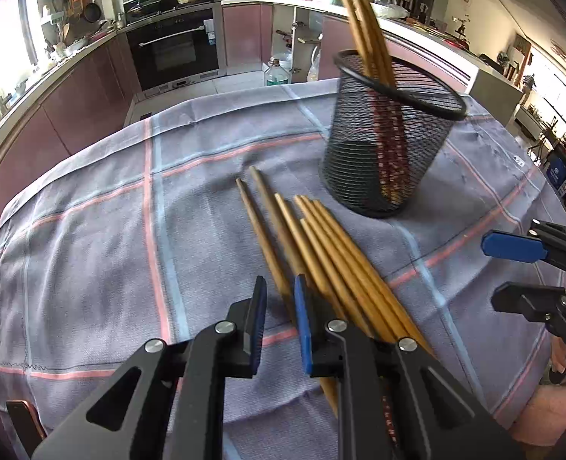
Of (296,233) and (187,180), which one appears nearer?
(296,233)

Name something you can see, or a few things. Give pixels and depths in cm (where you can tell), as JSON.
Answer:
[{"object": "mesh cup", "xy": [383, 138]}, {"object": "checked cloth", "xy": [88, 243], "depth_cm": 13.9}, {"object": "chopsticks", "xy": [315, 251], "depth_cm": 14.6}]

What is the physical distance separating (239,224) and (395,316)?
0.12 meters

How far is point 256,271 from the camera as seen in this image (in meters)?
0.14

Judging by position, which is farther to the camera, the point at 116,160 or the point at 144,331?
the point at 116,160

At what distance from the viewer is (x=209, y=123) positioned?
0.694 ft

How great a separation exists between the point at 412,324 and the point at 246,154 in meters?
0.18

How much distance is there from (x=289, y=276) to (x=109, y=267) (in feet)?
0.42

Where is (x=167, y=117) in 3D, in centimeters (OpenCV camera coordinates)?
(-12.7, -12.4, 21.2)

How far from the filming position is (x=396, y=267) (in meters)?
0.14

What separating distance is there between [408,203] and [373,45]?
127 mm

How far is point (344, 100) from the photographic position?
0.12 meters

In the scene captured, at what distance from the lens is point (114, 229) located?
5.82 inches

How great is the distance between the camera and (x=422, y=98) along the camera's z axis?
129mm

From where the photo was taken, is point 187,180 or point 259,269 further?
point 187,180

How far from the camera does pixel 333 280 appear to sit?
5.29 inches

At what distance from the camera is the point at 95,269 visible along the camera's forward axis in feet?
0.42

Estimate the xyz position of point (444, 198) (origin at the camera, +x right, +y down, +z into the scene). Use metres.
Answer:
(0.151, -0.029, 0.178)
